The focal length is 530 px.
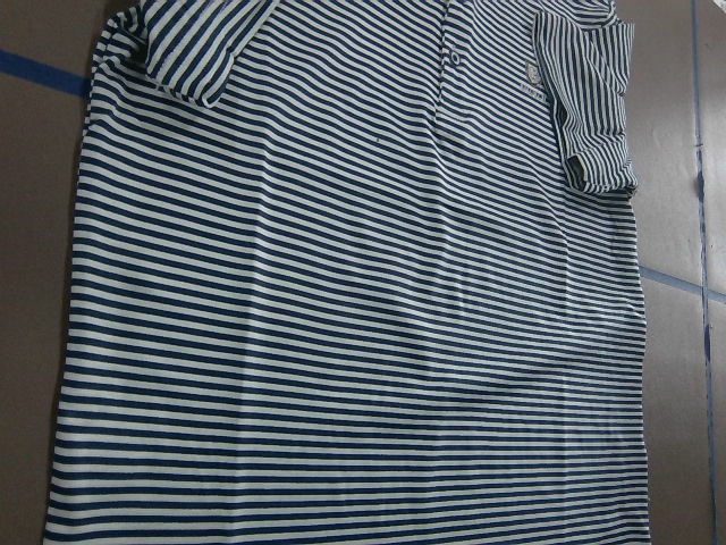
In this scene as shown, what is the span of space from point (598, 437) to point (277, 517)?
11.38 inches

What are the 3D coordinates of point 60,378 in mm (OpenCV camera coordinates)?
(-131, 45, 228)

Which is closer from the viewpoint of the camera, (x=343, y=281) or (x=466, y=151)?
(x=343, y=281)

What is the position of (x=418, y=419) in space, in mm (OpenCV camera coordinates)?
(34, 91, 333)

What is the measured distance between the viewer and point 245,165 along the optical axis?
11.31 inches

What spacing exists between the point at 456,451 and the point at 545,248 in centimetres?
17.9

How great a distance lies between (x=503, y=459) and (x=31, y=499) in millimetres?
284

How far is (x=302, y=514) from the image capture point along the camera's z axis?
0.282 meters

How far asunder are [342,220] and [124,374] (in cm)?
14.6

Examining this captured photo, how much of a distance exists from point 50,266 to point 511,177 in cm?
31.9

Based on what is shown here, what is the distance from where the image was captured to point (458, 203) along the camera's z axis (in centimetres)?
37.3

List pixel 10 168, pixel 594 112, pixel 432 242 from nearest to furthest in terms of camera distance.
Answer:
pixel 10 168 → pixel 432 242 → pixel 594 112

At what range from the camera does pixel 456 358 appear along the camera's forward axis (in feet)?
1.172

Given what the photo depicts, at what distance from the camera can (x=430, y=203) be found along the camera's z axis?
1.176 ft

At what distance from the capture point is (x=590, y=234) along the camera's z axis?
0.467 meters

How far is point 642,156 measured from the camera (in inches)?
21.28

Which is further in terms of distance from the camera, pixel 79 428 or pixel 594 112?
pixel 594 112

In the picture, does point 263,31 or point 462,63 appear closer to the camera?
point 263,31

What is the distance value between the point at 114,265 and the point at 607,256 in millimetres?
410

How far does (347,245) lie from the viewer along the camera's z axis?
31.8cm

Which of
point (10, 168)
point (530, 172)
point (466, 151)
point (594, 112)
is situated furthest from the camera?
point (594, 112)

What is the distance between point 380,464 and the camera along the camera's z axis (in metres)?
0.314

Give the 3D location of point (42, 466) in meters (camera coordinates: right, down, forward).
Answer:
(-0.135, 0.080, 0.220)
